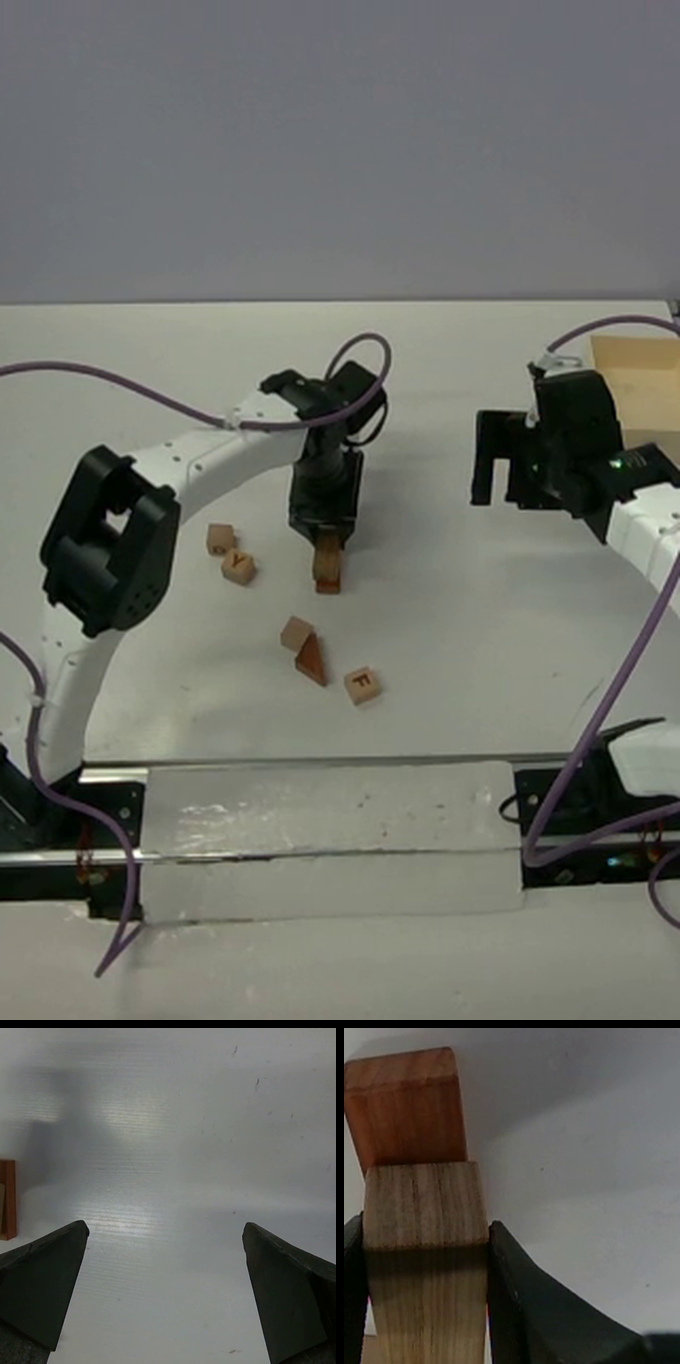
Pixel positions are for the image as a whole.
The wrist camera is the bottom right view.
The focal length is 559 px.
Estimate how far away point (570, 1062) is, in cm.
15.3
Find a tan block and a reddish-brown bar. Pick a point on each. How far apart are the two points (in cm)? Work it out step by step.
Tan block: at (424, 1286), depth ~ 13.7 cm
Reddish-brown bar: at (404, 1105), depth ~ 13.9 cm
Difference in the image plane ~ 4.5 cm
Depth difference = 13.9 - 13.7 = 0.2 cm
Distance = sqrt(difference in the image plane**2 + depth difference**2) = sqrt(4.5**2 + 0.2**2) = 4.5 cm
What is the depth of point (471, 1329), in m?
0.15
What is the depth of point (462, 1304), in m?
0.14
